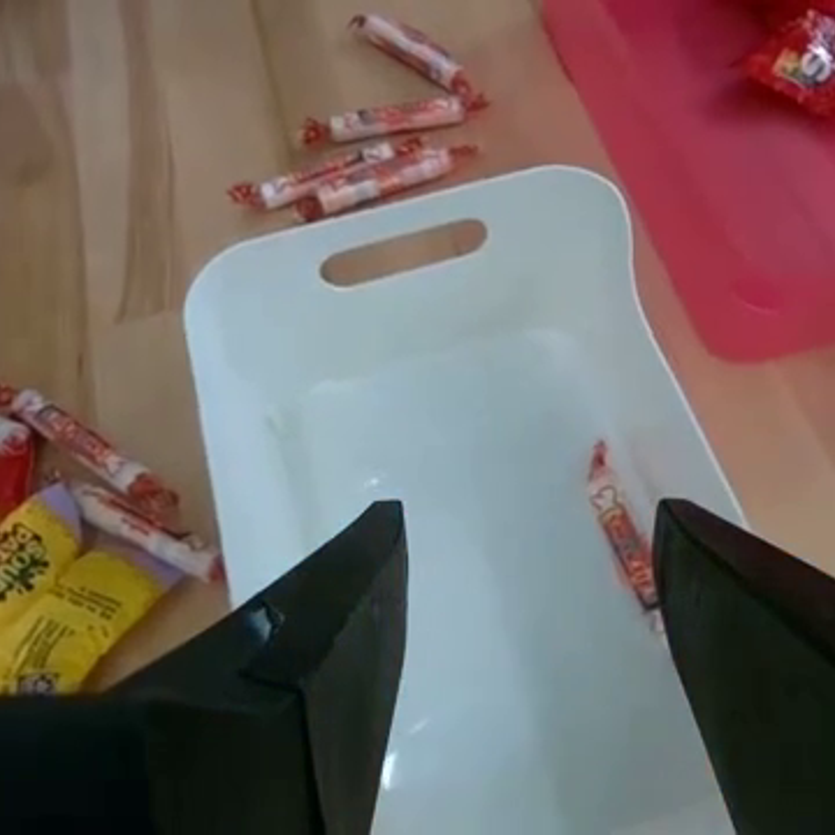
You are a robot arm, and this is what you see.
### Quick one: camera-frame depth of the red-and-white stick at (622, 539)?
About 25.4 cm

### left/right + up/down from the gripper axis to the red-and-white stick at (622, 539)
Right 3.8 cm; down 7.3 cm

